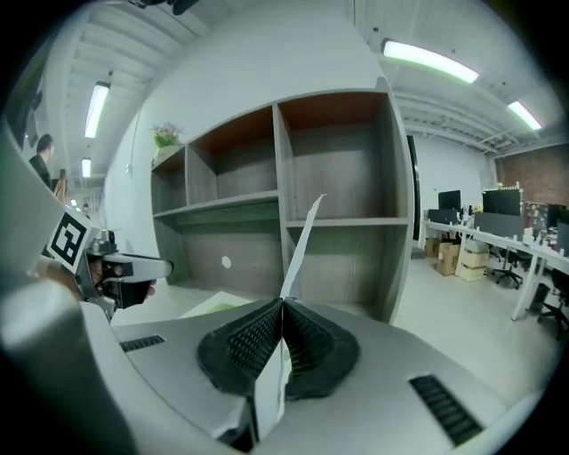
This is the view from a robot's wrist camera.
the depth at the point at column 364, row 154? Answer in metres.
0.310 metres or so.
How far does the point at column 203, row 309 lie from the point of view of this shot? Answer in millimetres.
That's 301 millimetres.
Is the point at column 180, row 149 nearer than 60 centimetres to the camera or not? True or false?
True
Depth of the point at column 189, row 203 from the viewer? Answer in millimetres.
I'd estimate 361 millimetres.
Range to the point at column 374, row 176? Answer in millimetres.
Somewhere near 312 millimetres.
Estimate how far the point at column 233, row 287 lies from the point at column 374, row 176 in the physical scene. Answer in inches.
Close to 25.3 inches.
